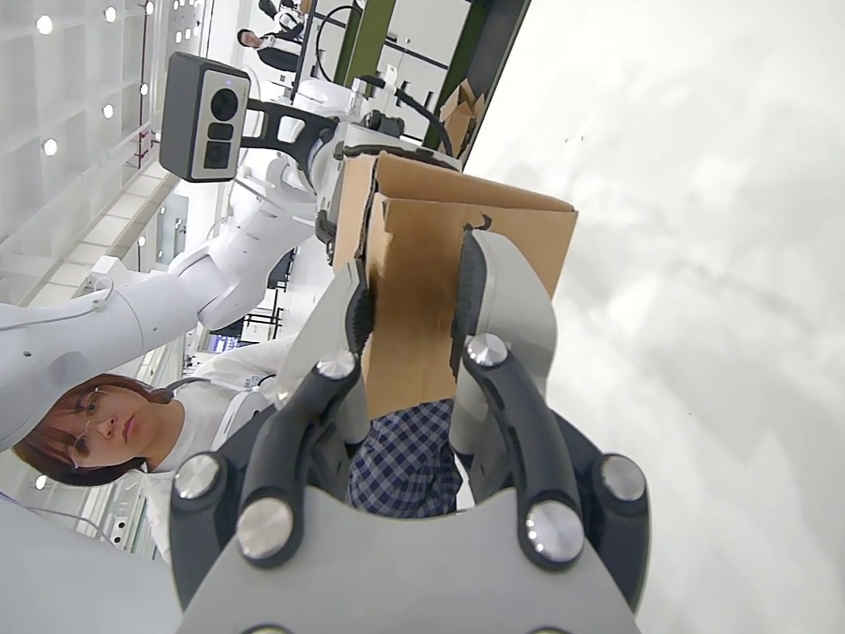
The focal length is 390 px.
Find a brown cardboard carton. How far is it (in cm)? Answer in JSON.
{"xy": [403, 215], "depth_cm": 11.5}
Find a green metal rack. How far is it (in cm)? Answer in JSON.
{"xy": [489, 29], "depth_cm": 103.1}
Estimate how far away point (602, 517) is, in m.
0.062
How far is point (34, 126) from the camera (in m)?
3.925
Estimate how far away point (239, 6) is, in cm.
528.3
